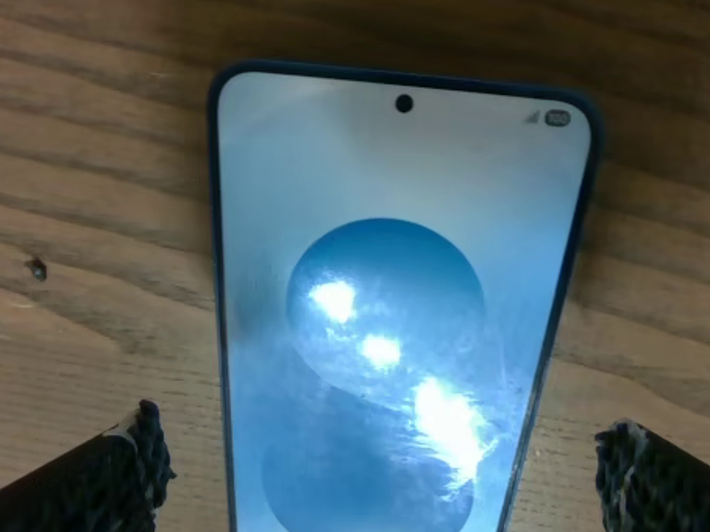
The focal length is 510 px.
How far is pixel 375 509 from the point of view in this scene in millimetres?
130

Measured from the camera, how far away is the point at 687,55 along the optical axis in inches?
3.66

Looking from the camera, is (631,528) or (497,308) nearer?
(631,528)

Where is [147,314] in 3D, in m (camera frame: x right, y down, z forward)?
(-0.051, 0.012, 0.127)

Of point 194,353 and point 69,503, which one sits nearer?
point 69,503

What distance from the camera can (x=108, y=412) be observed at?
0.461 feet

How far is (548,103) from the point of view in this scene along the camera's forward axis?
92 millimetres

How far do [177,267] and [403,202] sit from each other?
0.057 metres

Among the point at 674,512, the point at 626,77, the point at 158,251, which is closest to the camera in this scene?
the point at 674,512

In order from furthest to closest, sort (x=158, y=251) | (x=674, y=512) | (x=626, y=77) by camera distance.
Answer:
1. (x=158, y=251)
2. (x=626, y=77)
3. (x=674, y=512)

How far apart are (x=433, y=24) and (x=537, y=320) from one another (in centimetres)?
6.4

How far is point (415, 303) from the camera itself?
0.354 feet

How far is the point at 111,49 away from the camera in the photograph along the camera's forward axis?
105mm

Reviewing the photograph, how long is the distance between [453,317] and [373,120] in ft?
0.145

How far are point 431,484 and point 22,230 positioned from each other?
115 millimetres

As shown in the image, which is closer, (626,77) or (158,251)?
(626,77)

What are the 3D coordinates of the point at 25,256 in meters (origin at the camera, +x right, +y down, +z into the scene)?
(-0.078, -0.002, 0.125)

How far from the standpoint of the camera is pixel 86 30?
104 mm

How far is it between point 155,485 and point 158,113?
7.4 centimetres

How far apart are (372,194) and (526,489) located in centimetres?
9.5

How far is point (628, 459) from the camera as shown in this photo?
84mm

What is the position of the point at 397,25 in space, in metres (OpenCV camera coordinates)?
(0.008, -0.046, 0.097)

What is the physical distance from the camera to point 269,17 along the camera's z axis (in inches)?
3.90
